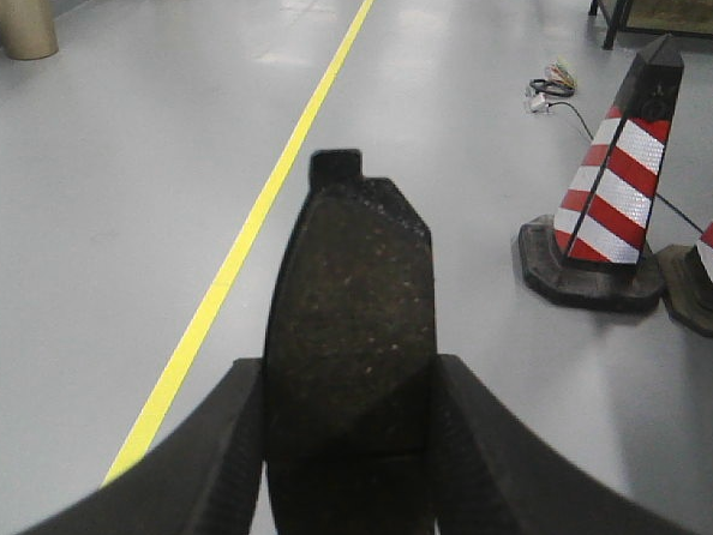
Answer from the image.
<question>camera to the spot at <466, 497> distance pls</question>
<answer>~0.3 ft</answer>
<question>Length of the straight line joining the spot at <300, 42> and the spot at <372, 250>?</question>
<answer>~10.6 ft</answer>
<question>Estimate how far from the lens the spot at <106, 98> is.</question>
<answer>~8.2 ft</answer>
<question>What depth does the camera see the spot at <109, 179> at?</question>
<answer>~6.6 ft</answer>
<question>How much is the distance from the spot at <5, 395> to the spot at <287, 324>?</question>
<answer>~4.7 ft</answer>
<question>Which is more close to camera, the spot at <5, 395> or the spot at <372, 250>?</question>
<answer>the spot at <372, 250></answer>
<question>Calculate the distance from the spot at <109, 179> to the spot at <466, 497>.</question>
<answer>~7.0 ft</answer>
